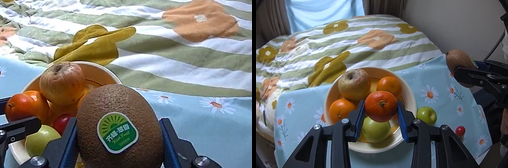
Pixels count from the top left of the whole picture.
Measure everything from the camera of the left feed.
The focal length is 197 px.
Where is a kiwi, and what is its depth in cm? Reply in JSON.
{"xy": [121, 135], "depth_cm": 9.2}
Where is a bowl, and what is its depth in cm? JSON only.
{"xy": [18, 152], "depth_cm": 25.0}
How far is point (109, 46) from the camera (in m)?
0.632
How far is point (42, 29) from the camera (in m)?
0.837
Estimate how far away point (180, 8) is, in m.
0.724
